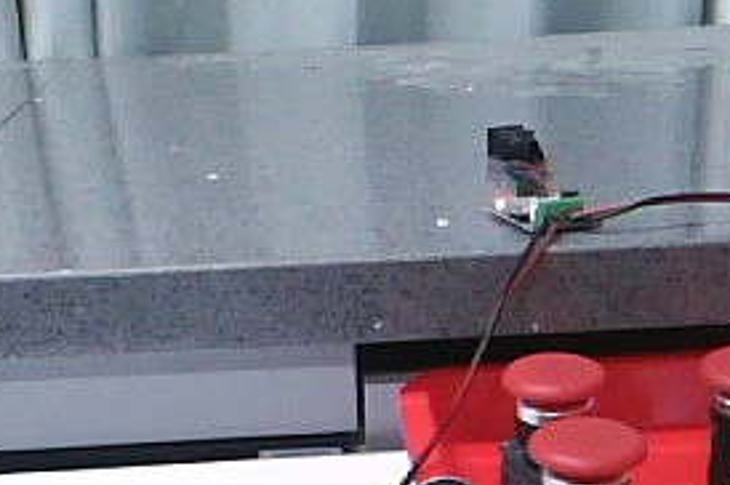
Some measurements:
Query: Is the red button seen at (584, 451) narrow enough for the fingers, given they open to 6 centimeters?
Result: Yes
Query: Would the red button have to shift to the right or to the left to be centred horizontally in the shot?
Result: Left
